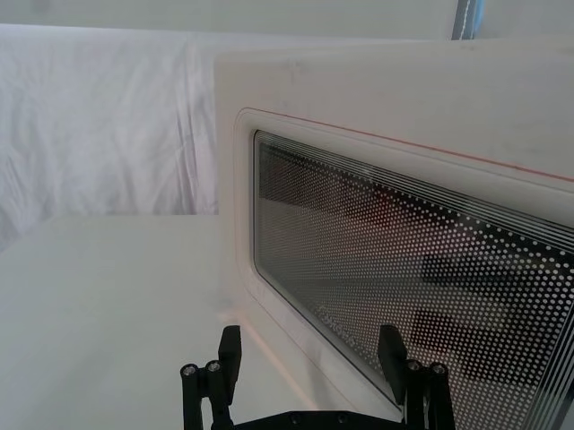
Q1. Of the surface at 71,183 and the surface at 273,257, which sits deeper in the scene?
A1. the surface at 71,183

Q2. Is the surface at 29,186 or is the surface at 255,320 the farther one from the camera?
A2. the surface at 29,186

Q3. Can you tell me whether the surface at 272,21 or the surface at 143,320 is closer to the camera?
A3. the surface at 143,320

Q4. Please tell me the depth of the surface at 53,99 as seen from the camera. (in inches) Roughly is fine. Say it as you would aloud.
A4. twenty-four inches

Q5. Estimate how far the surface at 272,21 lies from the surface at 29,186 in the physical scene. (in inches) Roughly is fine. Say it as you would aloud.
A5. twenty-five inches

